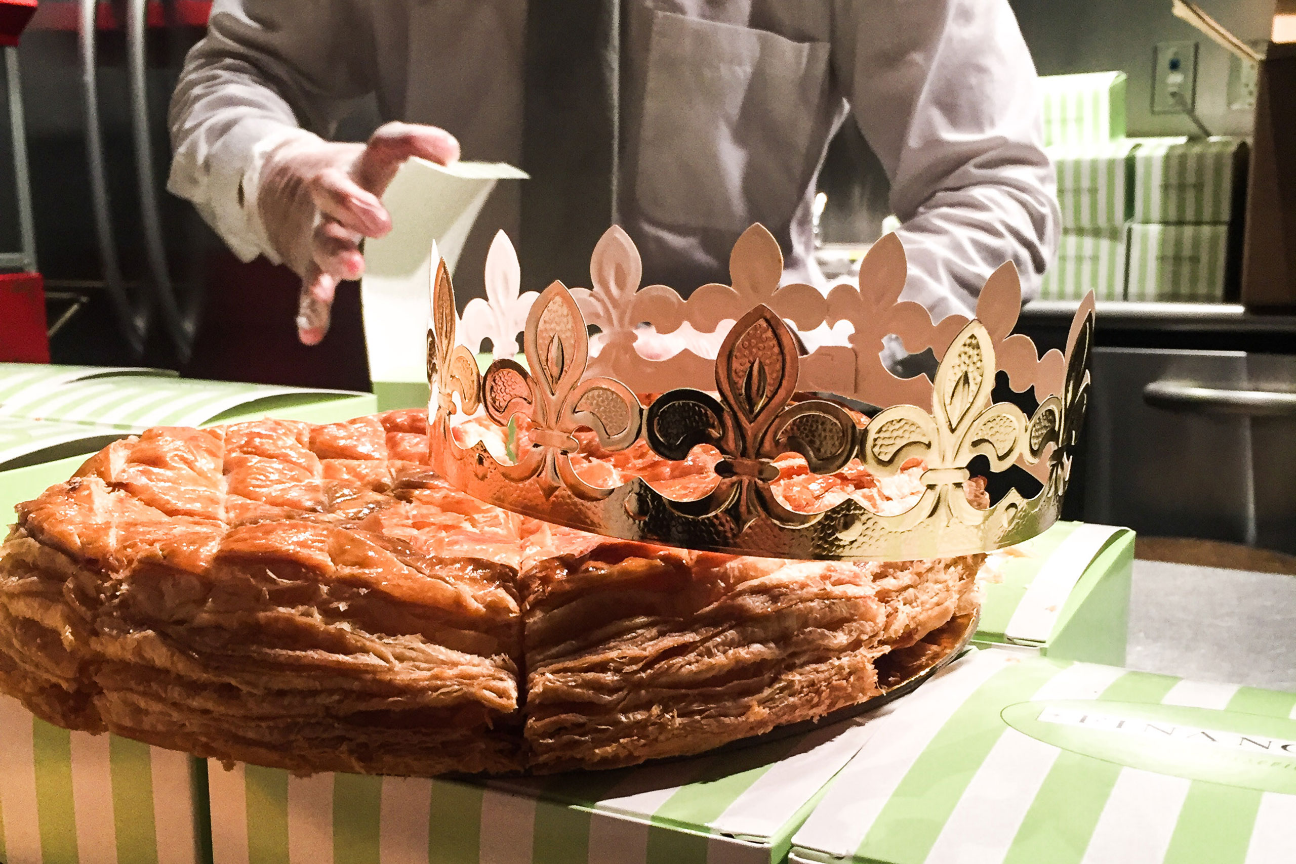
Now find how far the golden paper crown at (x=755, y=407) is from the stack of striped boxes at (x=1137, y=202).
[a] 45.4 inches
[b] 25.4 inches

[b] 25.4 inches

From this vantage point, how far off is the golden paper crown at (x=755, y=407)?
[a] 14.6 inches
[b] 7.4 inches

[a] 14.6 inches

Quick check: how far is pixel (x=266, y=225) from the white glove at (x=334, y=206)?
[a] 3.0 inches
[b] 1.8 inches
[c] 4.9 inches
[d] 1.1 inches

[b] 1.8 inches

